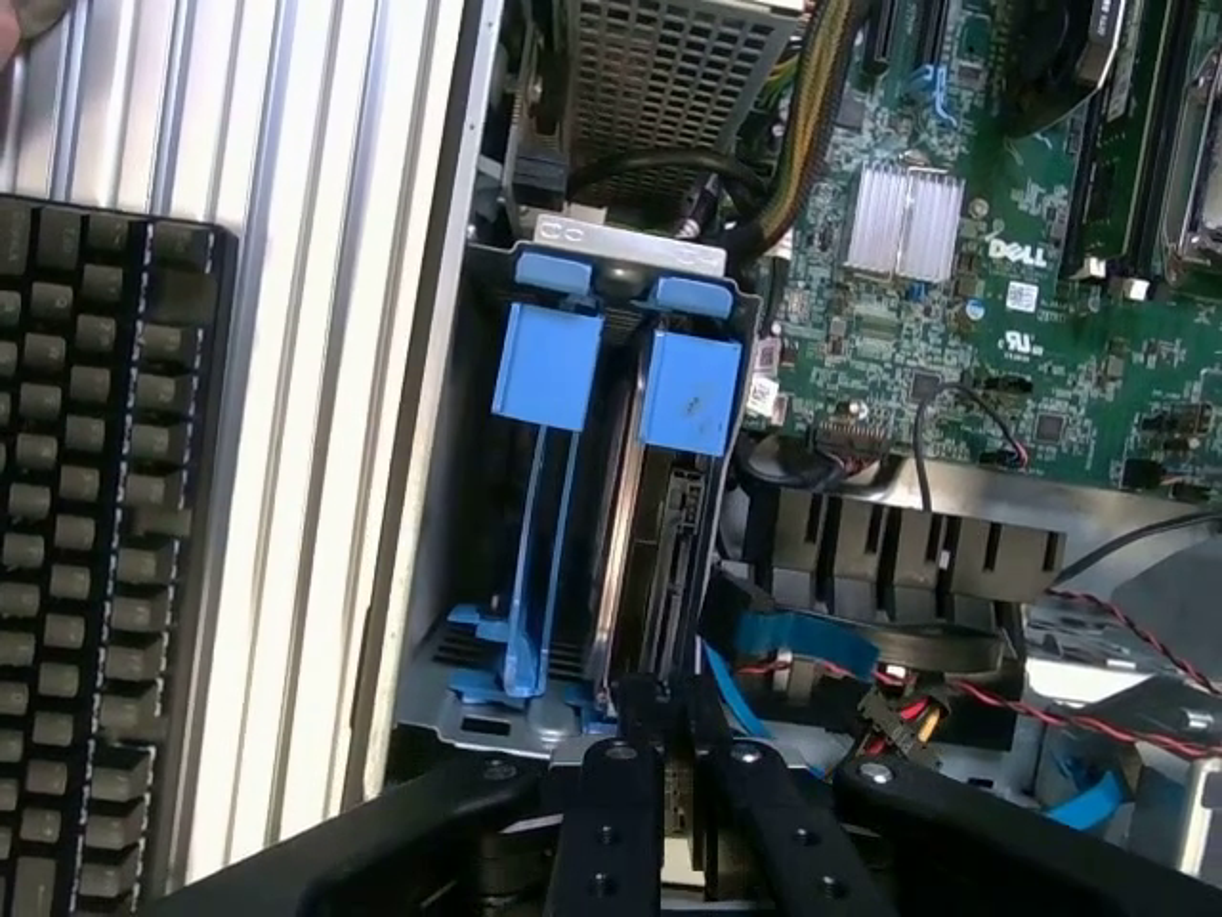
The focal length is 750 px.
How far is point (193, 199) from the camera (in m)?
0.320
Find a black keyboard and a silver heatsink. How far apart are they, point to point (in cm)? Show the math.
Black keyboard: pixel (111, 297), depth: about 28.4 cm
Silver heatsink: pixel (905, 214), depth: about 30.7 cm
Difference across the image: about 31.4 cm
Depth difference = 30.7 - 28.4 = 2.3 cm
Total distance = sqrt(difference across the image^2 + depth difference^2) = sqrt(31.4^2 + 2.3^2) = 31.5 cm
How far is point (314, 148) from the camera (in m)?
0.323
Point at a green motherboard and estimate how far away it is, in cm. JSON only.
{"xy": [1104, 377], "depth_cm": 32.5}
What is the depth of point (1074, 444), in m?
0.326
